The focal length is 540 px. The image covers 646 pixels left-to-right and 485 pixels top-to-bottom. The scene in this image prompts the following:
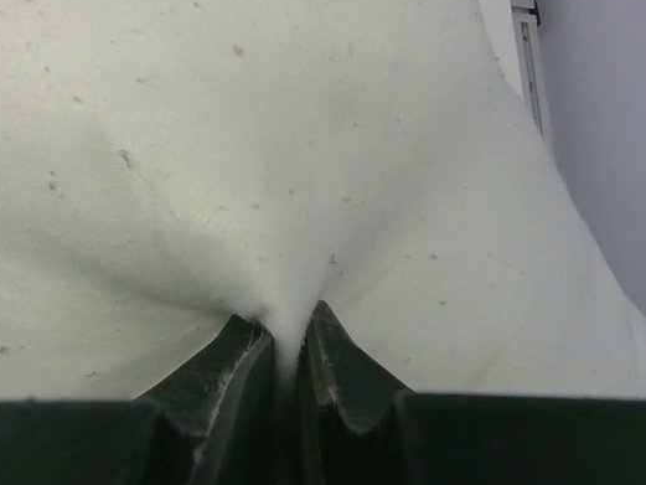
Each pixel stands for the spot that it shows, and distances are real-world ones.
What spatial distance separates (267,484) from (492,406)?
0.078m

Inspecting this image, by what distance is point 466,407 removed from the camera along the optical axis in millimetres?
34

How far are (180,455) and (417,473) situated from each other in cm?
2.1

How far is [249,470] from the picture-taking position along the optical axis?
79mm

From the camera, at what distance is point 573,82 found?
0.570 metres

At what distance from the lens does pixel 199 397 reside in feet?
0.253

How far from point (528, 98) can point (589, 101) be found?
58mm

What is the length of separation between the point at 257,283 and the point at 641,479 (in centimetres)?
7.8

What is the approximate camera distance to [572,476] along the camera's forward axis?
0.103 feet

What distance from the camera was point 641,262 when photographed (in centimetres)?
48.8

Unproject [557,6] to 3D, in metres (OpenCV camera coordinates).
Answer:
(0.254, -0.256, 0.593)

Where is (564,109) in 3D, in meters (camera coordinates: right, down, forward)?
(0.254, -0.140, 0.577)

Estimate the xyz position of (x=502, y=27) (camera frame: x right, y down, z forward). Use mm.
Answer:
(185, -222, 561)

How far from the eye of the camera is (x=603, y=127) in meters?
0.531

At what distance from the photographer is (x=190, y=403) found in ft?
0.244

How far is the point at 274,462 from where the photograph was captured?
0.328ft
